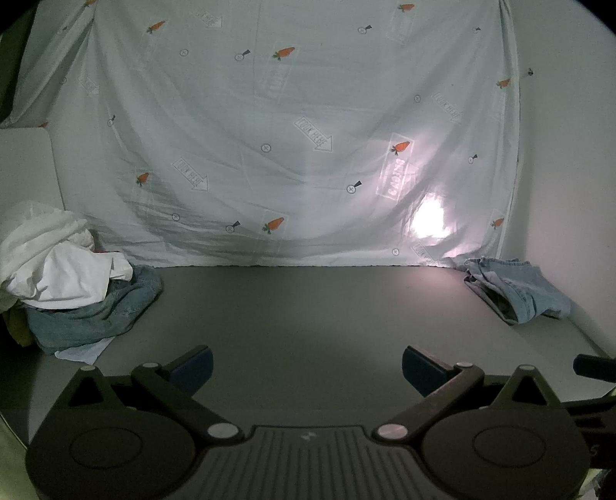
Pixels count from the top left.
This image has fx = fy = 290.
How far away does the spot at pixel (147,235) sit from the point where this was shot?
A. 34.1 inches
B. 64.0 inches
A

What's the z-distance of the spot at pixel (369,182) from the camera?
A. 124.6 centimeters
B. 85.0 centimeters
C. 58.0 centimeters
B

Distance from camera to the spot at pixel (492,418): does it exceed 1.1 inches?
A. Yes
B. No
A

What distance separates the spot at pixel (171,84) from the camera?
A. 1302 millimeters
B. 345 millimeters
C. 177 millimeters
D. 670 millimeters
D

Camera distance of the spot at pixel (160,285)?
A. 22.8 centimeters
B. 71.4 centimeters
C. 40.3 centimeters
B

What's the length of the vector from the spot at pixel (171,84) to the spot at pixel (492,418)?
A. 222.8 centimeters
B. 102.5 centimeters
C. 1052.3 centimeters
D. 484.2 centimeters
B

